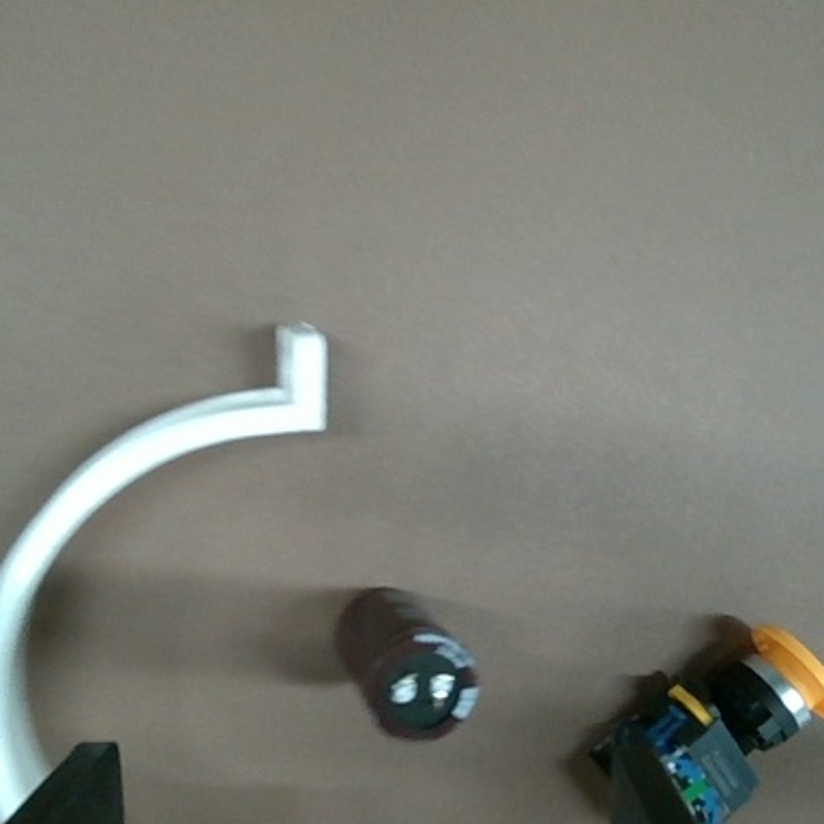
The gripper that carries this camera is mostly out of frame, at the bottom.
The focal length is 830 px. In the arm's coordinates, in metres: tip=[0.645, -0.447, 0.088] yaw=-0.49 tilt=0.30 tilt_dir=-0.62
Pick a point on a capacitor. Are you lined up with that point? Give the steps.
Capacitor: pixel (413, 664)
Going straight down, the gripper lands at: (299, 654)
Error right in the picture ≈ 0.022 m
Error up in the picture ≈ 0.010 m
Picture right, in the arm's axes = (cos(yaw), sin(yaw)) = (cos(-0.49), sin(-0.49)) = (0.882, -0.471)
Picture up, in the arm's axes = (-sin(yaw), cos(yaw)) = (0.471, 0.882)
Move = error right × picture right + error up × picture up = 0.022 × (0.882, -0.471) + 0.010 × (0.471, 0.882) = (0.024, -0.002) m
Goal = tip + move = (0.645, -0.447) + (0.024, -0.002) = (0.669, -0.449) m
Length of the move = √(0.024² + (-0.002)²) = 0.024 m
Lined up (within 0.02 m)? 0.024 ≥ 0.02, so no
